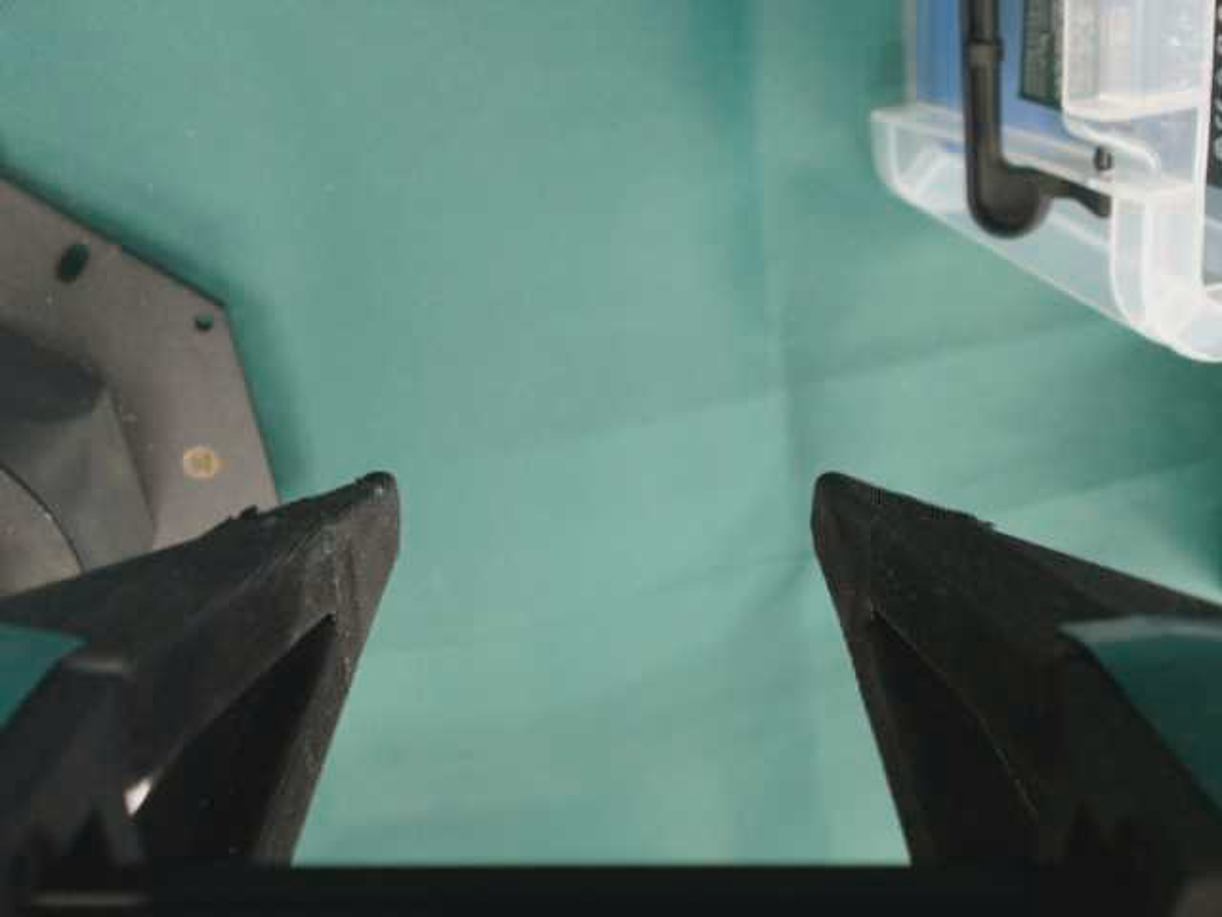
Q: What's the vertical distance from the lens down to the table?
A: Around 385 mm
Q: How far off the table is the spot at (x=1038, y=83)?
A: Around 93 mm
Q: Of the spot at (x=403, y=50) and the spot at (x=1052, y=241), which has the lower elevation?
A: The spot at (x=403, y=50)
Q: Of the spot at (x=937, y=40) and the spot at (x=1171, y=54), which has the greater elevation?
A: The spot at (x=1171, y=54)
